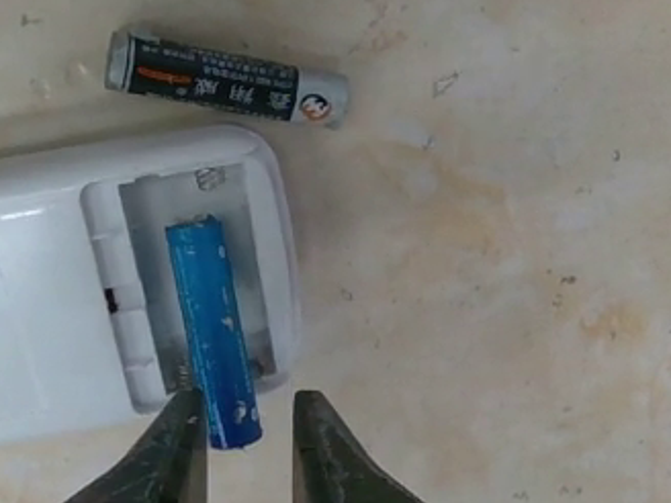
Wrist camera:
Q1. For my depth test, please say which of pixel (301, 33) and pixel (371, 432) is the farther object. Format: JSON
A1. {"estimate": "pixel (371, 432)"}

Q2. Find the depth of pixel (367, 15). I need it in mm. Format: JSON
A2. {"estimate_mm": 160}

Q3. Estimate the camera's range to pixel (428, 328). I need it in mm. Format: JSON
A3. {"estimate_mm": 193}

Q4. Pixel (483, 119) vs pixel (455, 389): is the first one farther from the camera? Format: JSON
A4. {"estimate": false}

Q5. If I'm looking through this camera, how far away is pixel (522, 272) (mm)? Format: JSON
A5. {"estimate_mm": 191}

